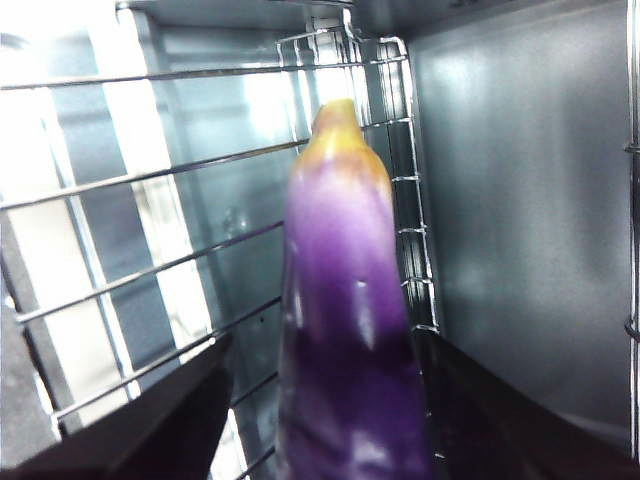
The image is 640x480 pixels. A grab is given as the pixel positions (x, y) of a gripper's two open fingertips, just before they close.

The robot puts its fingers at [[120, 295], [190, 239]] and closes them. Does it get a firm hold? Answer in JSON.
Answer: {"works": false, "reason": "slips"}

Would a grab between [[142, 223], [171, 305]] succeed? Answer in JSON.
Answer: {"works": true}

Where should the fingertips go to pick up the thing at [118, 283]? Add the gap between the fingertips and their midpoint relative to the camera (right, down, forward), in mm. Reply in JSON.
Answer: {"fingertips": [[146, 231], [165, 301]], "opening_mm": 26, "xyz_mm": [-59, 10, 155]}

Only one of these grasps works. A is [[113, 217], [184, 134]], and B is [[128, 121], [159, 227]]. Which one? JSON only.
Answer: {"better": "B", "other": "slips"}

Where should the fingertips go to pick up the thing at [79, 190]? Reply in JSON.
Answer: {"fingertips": [[144, 136], [163, 209]]}

